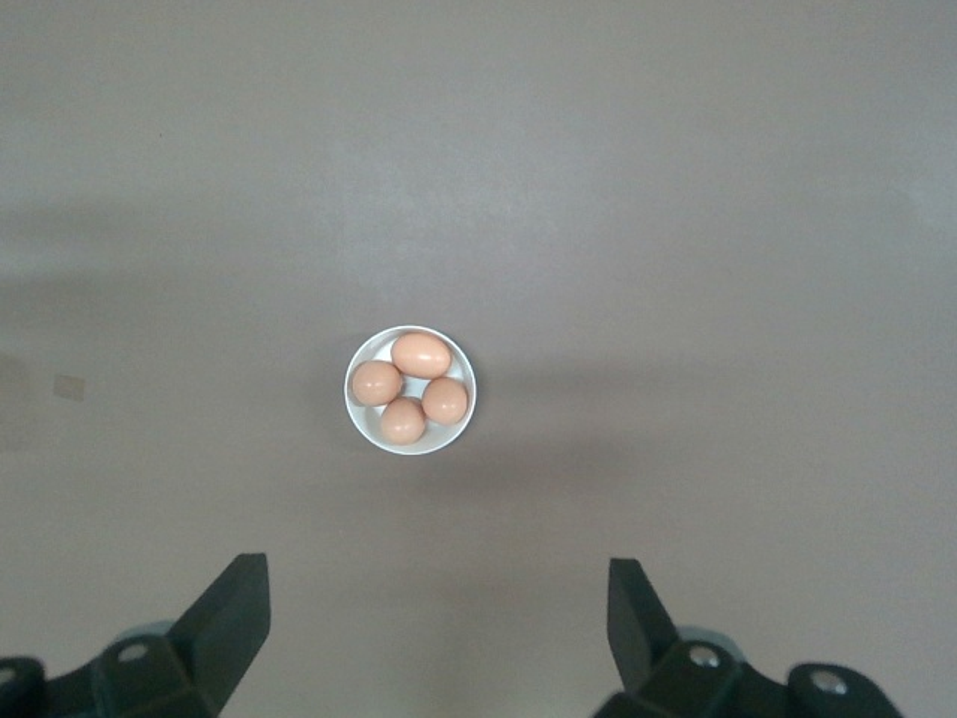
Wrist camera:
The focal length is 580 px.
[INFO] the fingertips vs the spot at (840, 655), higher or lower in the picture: higher
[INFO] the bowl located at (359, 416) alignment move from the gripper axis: 10.0 centimeters left and 3.6 centimeters down
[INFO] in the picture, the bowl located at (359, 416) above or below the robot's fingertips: above
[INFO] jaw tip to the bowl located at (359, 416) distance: 39.1 centimeters
